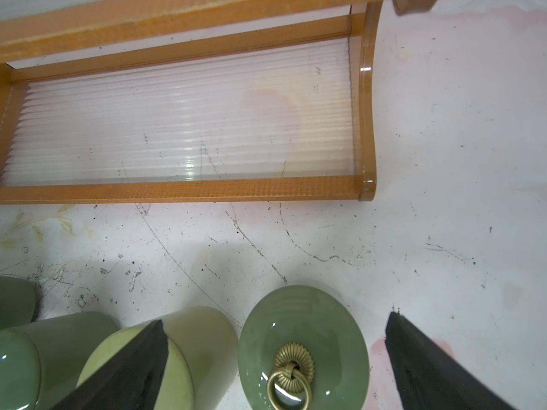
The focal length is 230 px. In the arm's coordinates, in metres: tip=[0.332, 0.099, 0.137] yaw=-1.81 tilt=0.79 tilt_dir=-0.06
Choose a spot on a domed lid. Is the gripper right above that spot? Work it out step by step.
Domed lid: pixel (297, 322)
Where the gripper would land: (289, 314)
Offset right in the image ≈ 0.004 m
Offset up in the image ≈ -0.004 m
Image right, in the arm's axes = (cos(yaw), sin(yaw)) = (cos(-1.81), sin(-1.81)) = (-0.237, -0.972)
Image up, in the arm's axes = (-sin(yaw), cos(yaw)) = (0.972, -0.237)
Move = offset right × image right + offset up × image up = 0.004 × (-0.237, -0.972) + (-0.004) × (0.972, -0.237) = (-0.005, -0.003) m
New position = tip + move = (0.332, 0.099) + (-0.005, -0.003) = (0.327, 0.096) m
Distance to move = √((-0.005)² + (-0.003)²) = 0.006 m
Lined up (within 0.02 m)? 0.006 < 0.02, so yes
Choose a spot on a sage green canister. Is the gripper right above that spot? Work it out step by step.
Sage green canister: pixel (28, 360)
Where the gripper would land: (289, 314)
Offset right in the image ≈ -0.188 m
Offset up in the image ≈ -0.036 m
Image right, in the arm's axes = (cos(yaw), sin(yaw)) = (cos(-1.81), sin(-1.81)) = (-0.237, -0.972)
Image up, in the arm's axes = (-sin(yaw), cos(yaw)) = (0.972, -0.237)
Move = offset right × image right + offset up × image up = -0.188 × (-0.237, -0.972) + (-0.036) × (0.972, -0.237) = (0.010, 0.191) m
New position = tip + move = (0.332, 0.099) + (0.010, 0.191) = (0.342, 0.290) m
Distance to move = √(0.010² + 0.191²) = 0.191 m
Lined up (within 0.02 m)? 0.191 ≥ 0.02, so no
